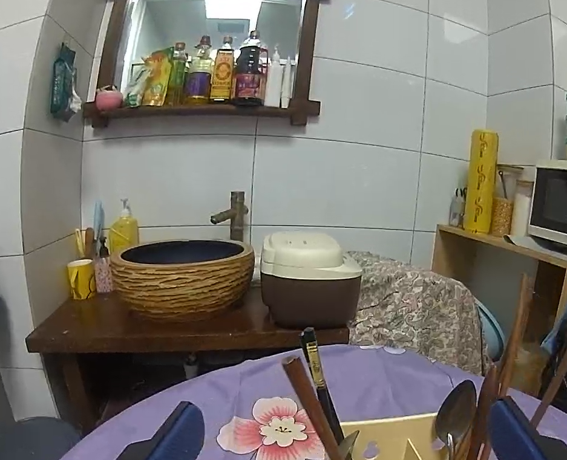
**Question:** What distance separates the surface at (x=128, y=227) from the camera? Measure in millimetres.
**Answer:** Around 1092 mm

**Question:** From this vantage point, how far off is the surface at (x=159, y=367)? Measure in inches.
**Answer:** Around 42.1 in

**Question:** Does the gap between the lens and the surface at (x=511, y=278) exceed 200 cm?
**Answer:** No

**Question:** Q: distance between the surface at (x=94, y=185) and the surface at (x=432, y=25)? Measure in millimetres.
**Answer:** Around 1335 mm

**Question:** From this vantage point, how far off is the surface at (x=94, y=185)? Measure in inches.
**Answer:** Around 44.0 in

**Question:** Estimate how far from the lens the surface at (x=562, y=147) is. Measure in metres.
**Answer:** Around 0.946 m

